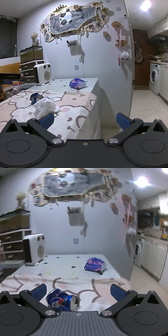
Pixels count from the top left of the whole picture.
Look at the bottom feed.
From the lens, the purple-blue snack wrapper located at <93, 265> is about 23.2 in away.
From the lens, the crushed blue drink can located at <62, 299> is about 10.5 in away.
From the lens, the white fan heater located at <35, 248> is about 25.9 in away.
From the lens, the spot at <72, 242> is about 38.5 in away.
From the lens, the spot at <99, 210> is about 35.6 in away.
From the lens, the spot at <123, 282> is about 17.4 in away.
